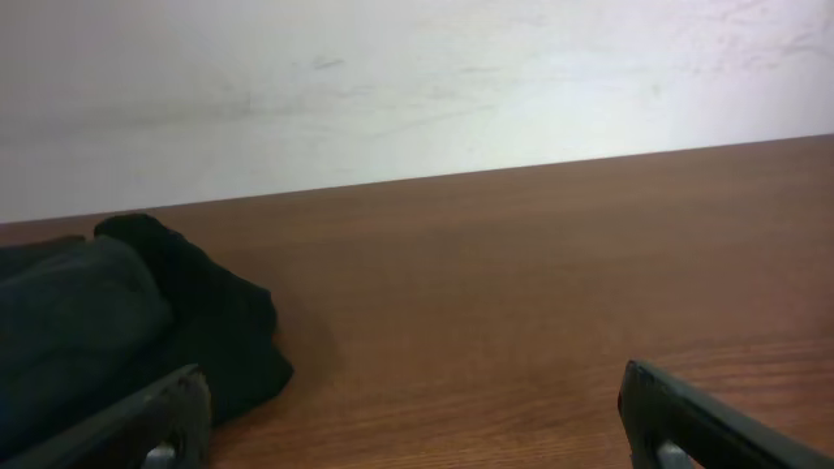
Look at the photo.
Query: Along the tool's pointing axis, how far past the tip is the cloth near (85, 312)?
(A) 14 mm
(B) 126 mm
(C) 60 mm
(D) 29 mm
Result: (B)
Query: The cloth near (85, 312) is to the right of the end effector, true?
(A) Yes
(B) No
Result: (B)
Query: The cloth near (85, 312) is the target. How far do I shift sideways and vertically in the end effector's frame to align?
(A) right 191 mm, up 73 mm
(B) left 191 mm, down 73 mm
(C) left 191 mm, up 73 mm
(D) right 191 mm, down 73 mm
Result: (B)
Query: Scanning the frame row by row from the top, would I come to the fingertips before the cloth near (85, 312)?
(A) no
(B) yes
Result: (A)
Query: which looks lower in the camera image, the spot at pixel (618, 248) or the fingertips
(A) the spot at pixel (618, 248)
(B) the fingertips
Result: (B)
